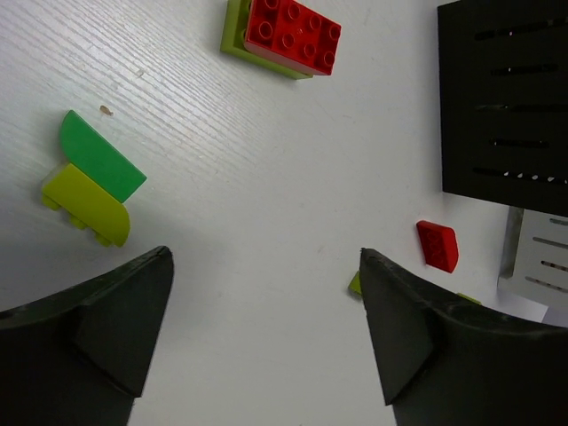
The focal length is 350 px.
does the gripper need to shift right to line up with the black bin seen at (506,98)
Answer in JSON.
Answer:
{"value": true}
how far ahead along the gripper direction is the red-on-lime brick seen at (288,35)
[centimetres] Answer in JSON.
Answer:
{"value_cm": 12.8}
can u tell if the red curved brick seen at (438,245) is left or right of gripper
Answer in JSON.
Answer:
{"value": "right"}
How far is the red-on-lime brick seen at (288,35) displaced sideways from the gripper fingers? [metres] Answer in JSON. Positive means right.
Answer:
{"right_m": 0.011}
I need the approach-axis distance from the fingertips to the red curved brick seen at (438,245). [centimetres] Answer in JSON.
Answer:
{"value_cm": 13.4}
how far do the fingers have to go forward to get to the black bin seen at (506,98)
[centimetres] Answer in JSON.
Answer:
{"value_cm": 19.0}
